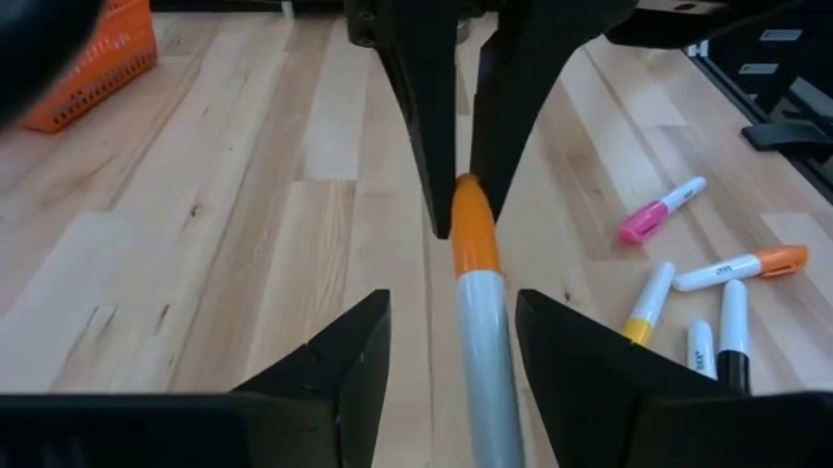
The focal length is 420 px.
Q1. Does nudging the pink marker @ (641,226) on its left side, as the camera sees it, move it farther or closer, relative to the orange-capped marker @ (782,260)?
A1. closer

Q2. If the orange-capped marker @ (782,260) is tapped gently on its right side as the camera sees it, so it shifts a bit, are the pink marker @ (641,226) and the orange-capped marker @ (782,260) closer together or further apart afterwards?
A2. closer together

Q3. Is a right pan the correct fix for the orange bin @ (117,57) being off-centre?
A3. no

